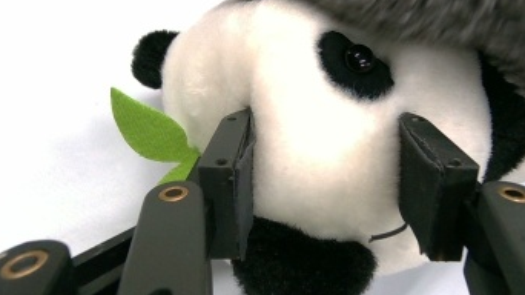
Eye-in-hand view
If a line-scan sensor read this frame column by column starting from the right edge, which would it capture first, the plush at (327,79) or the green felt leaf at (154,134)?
The plush.
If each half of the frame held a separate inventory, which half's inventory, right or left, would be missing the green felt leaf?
Right.
